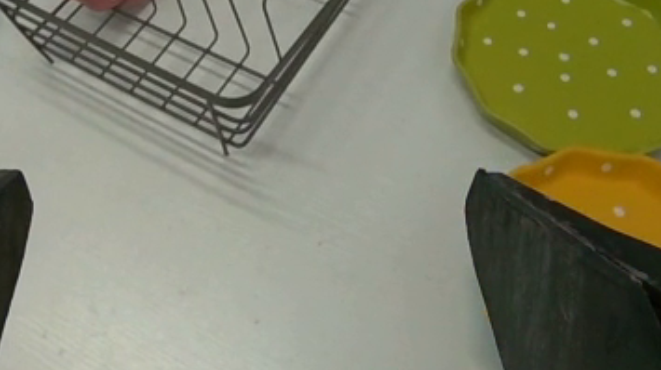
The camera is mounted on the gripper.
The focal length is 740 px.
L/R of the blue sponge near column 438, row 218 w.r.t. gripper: no blue sponge in this image
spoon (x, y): not found
